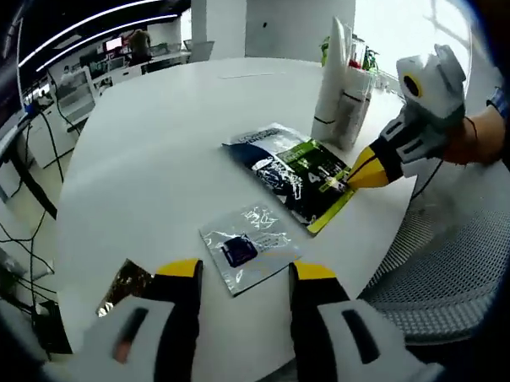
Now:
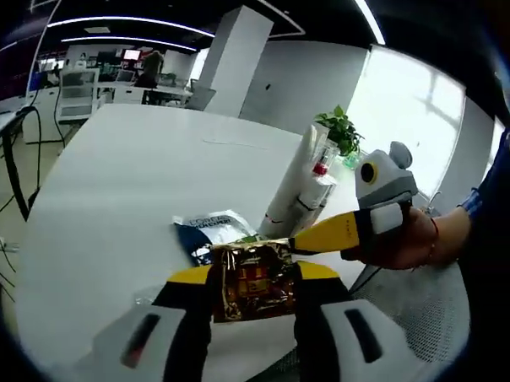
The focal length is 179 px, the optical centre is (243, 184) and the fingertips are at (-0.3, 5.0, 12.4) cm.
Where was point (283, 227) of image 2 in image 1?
[336, 126]
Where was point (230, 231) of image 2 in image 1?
[284, 140]
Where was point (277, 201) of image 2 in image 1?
[323, 100]
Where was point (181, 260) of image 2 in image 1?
[240, 178]
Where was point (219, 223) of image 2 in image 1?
[269, 135]
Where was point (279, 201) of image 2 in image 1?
[326, 100]
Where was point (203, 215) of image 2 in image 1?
[249, 132]
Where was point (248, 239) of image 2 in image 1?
[304, 145]
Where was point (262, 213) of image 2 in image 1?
[309, 120]
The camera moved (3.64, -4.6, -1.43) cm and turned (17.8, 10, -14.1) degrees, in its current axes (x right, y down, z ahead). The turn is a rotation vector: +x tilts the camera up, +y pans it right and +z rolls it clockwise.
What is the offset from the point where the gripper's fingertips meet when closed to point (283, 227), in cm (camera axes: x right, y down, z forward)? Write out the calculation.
In image 1: (336, 126)
Lens distortion: too large to triangulate
Depth ≈ 26.6 cm
Right of the camera ≈ 6.1 cm
Down from the camera ≈ 6.7 cm
Offset = (right, down, depth) − fingertips = (6.1, 6.7, 26.6) − (-0.3, 5.0, 12.4) = (6.4, 1.7, 14.2) cm
Between the fingers? no
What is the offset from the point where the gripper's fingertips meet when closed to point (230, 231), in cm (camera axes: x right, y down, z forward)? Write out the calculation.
In image 1: (284, 140)
Lens distortion: too large to triangulate
Depth ≈ 25.9 cm
Right of the camera ≈ -1.9 cm
Down from the camera ≈ 7.0 cm
Offset = (right, down, depth) − fingertips = (-1.9, 7.0, 25.9) − (-0.3, 5.0, 12.4) = (-1.6, 2.0, 13.5) cm
Between the fingers? no
